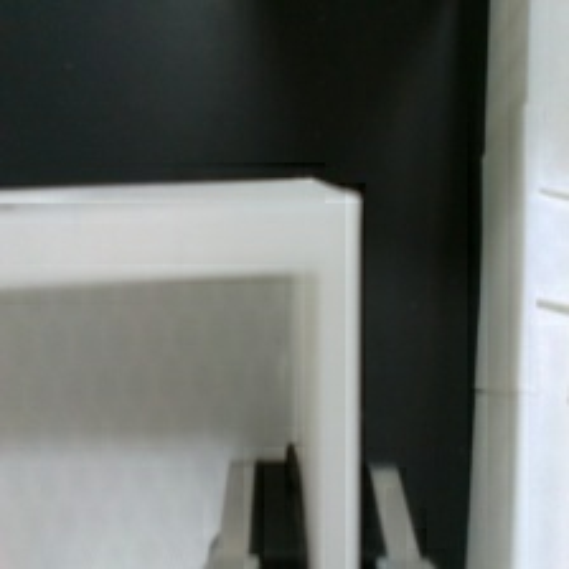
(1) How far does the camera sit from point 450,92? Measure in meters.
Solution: ~0.160 meters
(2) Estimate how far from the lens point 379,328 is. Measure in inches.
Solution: ~6.0 inches
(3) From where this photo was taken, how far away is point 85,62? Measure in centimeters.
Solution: ~16.5 centimeters
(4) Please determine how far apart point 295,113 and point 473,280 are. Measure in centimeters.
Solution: ~7.7 centimeters
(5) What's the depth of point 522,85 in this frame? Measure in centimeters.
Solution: ~13.4 centimeters
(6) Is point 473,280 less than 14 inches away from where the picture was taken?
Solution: Yes
